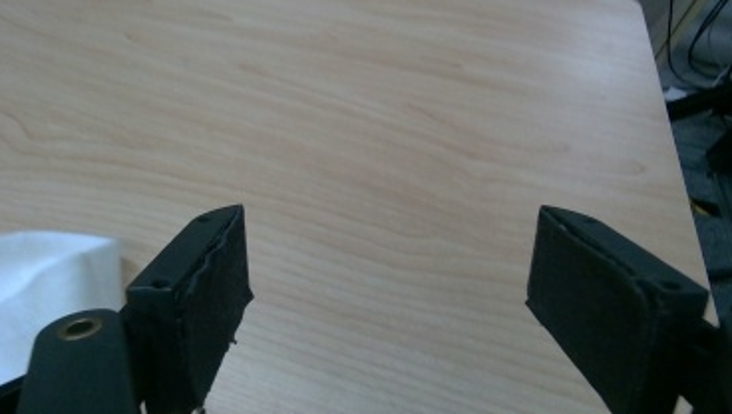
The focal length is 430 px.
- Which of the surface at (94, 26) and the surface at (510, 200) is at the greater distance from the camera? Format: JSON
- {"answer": "surface at (94, 26)"}
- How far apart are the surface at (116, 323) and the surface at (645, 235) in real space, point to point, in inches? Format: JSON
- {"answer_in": 9.1}
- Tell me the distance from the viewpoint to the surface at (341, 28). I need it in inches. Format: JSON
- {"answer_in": 12.7}
